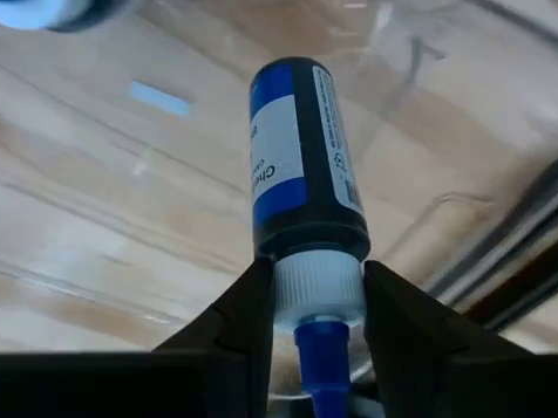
Looking at the surface at (307, 320) and the surface at (230, 309), the one further back is the surface at (307, 320).
The surface at (322, 75) lies at roughly 5.5 in from the camera.
From the camera, the surface at (217, 189) is more distant than the surface at (549, 358) by 7.8 in.
